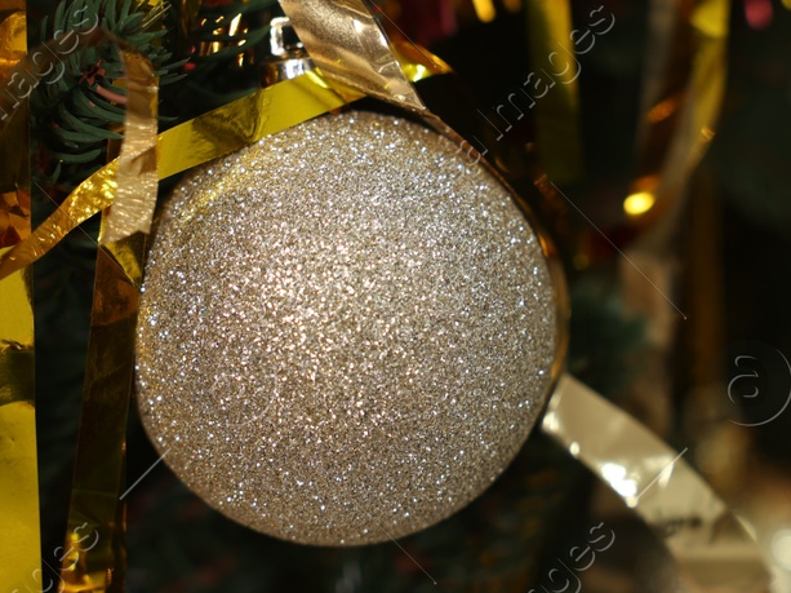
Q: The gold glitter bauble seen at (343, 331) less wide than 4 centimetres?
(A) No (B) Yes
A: (A)
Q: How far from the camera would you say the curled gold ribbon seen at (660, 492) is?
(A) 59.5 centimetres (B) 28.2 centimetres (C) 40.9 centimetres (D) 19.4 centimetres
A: (B)
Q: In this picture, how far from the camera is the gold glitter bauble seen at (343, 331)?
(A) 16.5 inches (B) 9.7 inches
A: (B)
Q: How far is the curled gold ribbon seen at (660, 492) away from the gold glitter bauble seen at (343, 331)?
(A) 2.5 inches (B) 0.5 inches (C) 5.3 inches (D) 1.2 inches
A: (A)
